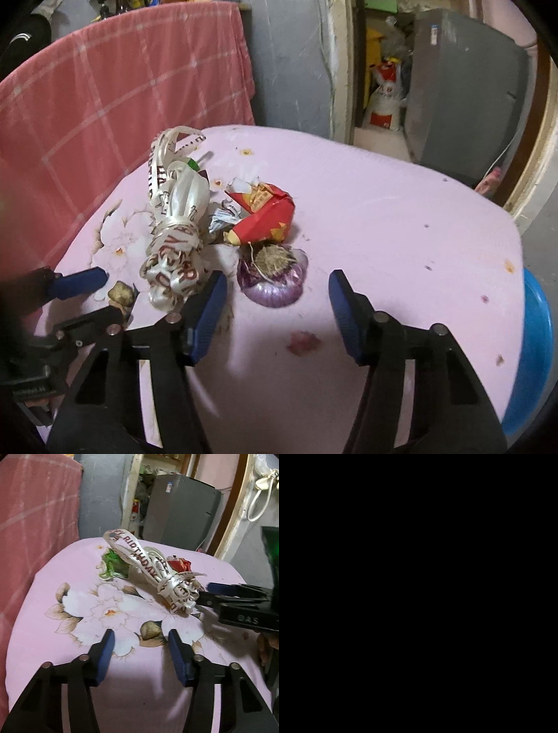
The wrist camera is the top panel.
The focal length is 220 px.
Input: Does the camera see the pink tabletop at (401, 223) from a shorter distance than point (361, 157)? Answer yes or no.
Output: Yes.
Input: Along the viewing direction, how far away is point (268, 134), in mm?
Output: 240 millimeters.
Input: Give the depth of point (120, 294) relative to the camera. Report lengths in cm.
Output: 11.5 centimeters.
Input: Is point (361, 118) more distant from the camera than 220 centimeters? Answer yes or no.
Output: No.
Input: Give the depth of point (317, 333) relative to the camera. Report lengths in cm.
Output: 9.9 centimeters.
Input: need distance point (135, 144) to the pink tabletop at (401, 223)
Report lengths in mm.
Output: 358 millimeters.
